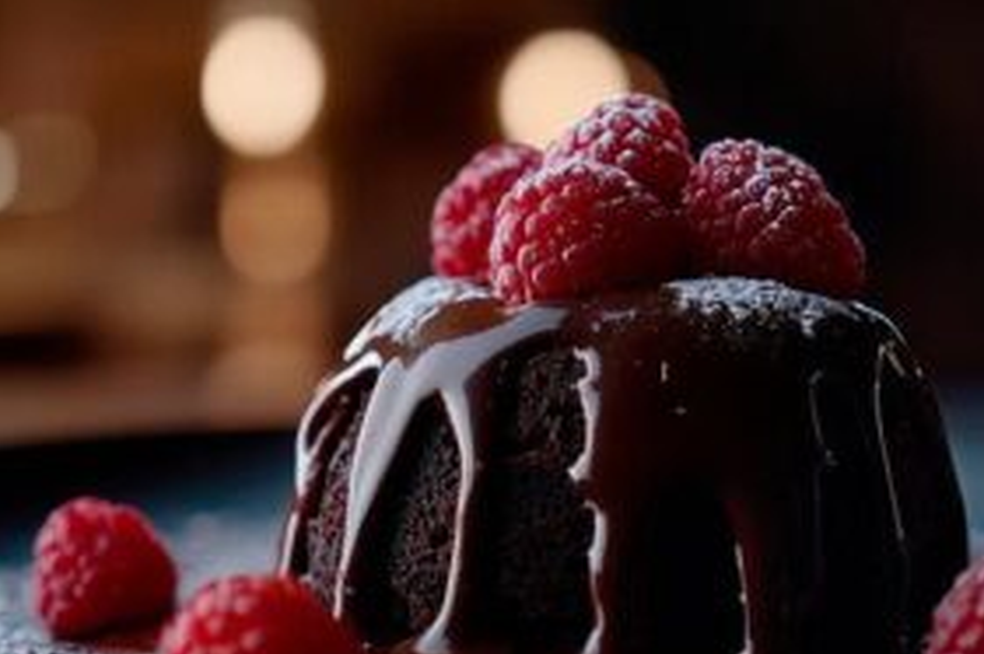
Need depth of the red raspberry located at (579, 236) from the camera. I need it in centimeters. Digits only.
38.8

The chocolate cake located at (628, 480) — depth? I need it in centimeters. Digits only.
38.1

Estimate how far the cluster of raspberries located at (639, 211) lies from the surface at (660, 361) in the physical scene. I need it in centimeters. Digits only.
1.8

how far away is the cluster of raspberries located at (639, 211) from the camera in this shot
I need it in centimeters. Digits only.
39.0

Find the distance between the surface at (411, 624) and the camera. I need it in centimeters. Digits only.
40.6

